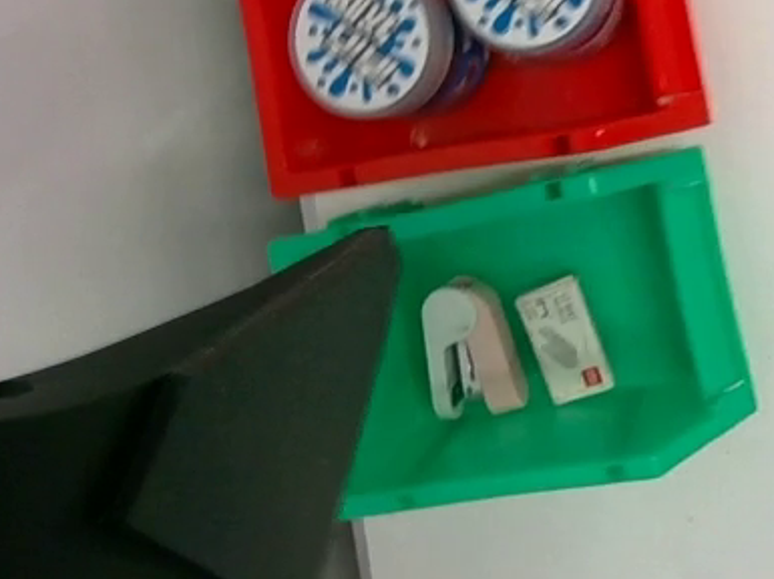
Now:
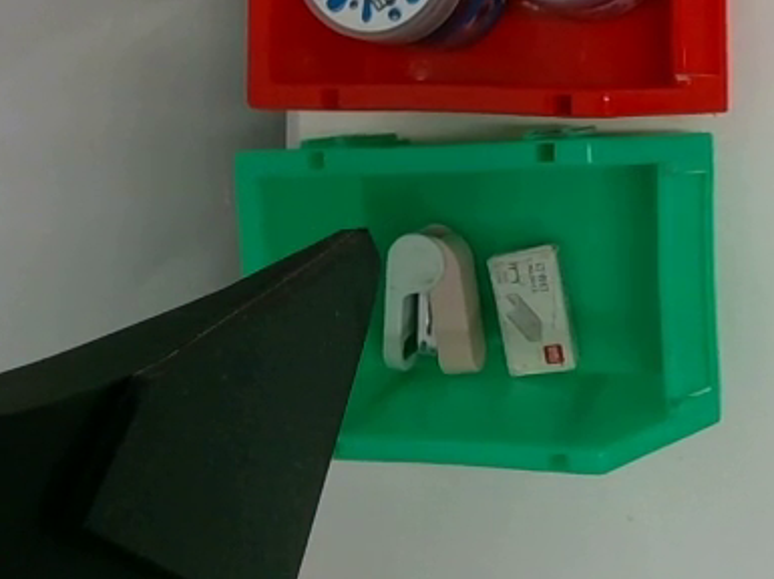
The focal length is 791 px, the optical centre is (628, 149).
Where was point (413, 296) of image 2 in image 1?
[452, 347]
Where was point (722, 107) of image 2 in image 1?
[706, 120]
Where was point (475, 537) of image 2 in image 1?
[548, 565]
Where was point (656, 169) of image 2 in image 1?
[656, 188]
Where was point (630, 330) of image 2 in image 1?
[658, 342]
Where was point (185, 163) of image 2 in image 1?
[214, 262]
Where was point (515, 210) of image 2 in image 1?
[532, 249]
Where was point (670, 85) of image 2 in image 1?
[655, 109]
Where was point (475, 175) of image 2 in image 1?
[489, 224]
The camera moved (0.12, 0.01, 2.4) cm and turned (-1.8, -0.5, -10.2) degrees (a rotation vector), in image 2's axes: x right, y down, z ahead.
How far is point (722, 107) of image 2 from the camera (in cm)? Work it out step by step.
Same point in image 1: (706, 120)
Lens distortion: small
With the camera's turn undone = (706, 120) rotated by (1.8, 0.5, 10.2) degrees = (719, 110)
Shift in x = 719 - 722 = -3 px, too small to triangulate
Depth ≈ 30.9 cm
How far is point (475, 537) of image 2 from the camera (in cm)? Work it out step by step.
Same point in image 1: (548, 565)
Lens distortion: small
With the camera's turn undone = (548, 565) rotated by (1.8, 0.5, 10.2) degrees = (487, 514)
Shift in y = 514 - 537 = -23 px
Pixels from centre = 514 - 149 = 365 px
Depth = (focal length × move down - pixels from centre × move ahead) / shift = (791 × 0.01 - 365 × 2.4) / (-23) = (7.91 - 876) / (-23) = -868.09 / (-23) = 37.7 cm
